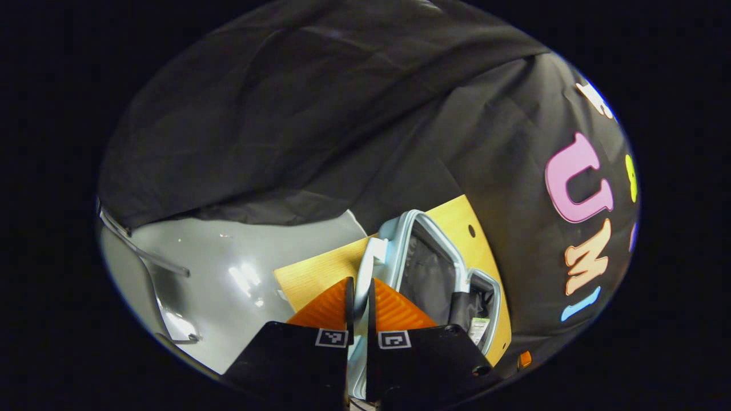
quick q: the open pale-blue hard-shell suitcase at pixel (x=433, y=268) under 450mm from the cam? Return a boolean.
True

Could you estimate how far the point at (x=213, y=206) is from the camera in mm?
545

Please determine whether the point at (x=334, y=289) is closer to the camera than the point at (x=226, y=151). Return a boolean.
True

What's the distance from my viewpoint to the point at (x=233, y=312) in mm?
524

What's the depth to the point at (x=262, y=268) in mm?
721

Which one is less deep in the scene, the point at (x=240, y=241) or the point at (x=328, y=74)?
point at (x=328, y=74)

Measure the straight-line distance from the point at (x=213, y=206) to the open pale-blue hard-shell suitcase at pixel (x=433, y=268). Give it in mm.
783

